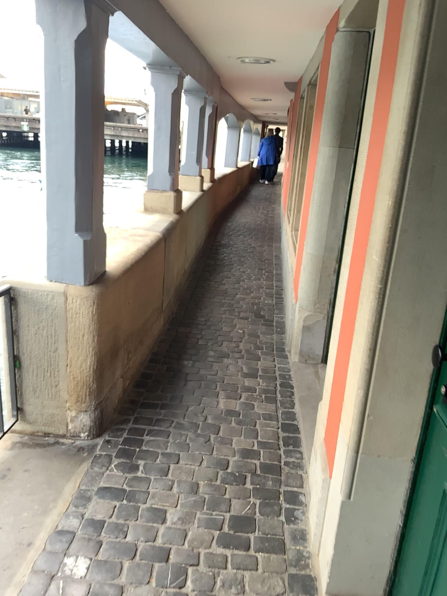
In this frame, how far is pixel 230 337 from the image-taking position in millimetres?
3615

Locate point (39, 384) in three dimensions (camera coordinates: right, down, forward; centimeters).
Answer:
(-83, 42, 227)

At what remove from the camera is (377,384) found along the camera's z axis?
1.34 metres

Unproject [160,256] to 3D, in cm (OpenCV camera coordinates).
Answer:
(-42, -24, 338)

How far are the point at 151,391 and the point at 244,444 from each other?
691 mm

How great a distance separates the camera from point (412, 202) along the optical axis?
1211 mm

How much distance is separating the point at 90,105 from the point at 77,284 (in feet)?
2.37

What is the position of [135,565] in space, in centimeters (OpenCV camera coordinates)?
(-29, 92, 167)

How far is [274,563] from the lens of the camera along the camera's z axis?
172 centimetres

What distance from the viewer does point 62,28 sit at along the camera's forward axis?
1.83m

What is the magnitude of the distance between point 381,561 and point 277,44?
3846 millimetres

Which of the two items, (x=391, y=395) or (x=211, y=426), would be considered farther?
(x=211, y=426)

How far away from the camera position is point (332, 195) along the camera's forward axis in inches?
114

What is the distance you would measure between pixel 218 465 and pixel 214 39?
11.3 feet

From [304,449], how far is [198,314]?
1.88 meters

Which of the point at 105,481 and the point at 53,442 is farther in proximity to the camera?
the point at 53,442

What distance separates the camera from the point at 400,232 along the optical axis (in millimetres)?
1235

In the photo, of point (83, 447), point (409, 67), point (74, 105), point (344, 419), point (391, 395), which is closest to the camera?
point (409, 67)

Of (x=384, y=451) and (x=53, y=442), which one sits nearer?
(x=384, y=451)

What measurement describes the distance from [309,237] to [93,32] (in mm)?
1705

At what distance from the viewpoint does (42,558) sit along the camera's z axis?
1688 mm

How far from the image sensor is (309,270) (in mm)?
3104

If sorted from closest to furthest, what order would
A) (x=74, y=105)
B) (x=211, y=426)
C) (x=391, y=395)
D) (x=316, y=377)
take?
(x=391, y=395), (x=74, y=105), (x=211, y=426), (x=316, y=377)
